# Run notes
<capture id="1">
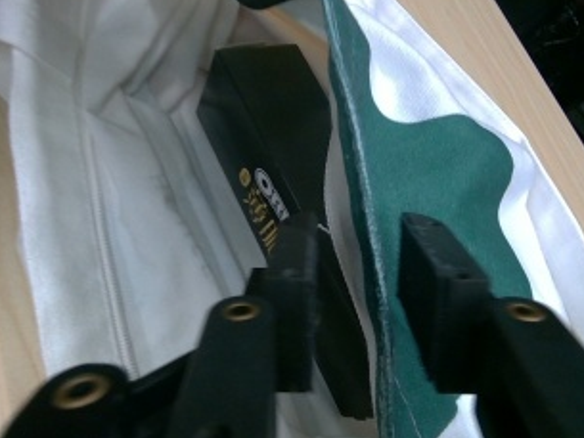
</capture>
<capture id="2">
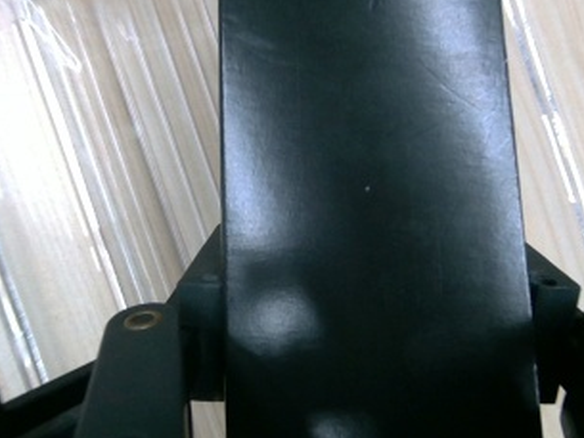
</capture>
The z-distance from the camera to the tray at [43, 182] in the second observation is 17.3cm.
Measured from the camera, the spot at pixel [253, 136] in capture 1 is 19.4cm away.
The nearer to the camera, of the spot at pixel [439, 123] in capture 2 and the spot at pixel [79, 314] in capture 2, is the spot at pixel [439, 123] in capture 2.
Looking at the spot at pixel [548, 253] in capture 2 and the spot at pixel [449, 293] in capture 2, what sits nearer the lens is the spot at pixel [449, 293] in capture 2.
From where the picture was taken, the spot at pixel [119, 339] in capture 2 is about 6.7cm away.
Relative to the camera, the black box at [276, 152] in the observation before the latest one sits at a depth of 19.0cm.
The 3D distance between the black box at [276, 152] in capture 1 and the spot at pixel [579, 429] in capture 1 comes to 16.1cm.
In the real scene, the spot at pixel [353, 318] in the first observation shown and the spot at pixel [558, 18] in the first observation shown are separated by 185.5cm, point to point.
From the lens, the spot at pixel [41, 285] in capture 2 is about 17.1cm away.
